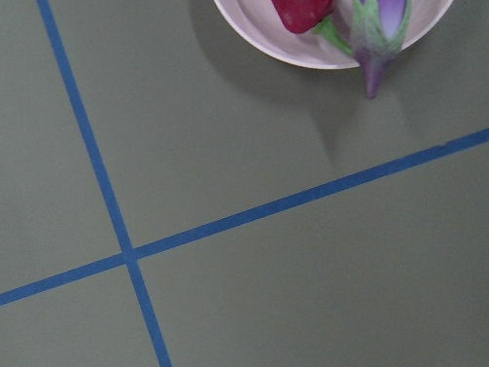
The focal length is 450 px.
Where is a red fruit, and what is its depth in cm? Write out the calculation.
Location: (302, 9)
Opposite edges: (277, 12), (331, 12)
Size in the image = 331 − 277 = 54 px
Real size ≈ 3.9 cm
Depth = focal length × real size / size in the image = 450 × 3.9 / 54 = 32.5 cm
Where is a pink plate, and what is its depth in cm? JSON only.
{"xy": [248, 10], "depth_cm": 36.2}
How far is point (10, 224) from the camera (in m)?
0.392
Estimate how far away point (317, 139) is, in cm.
36.5
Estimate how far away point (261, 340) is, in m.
0.370
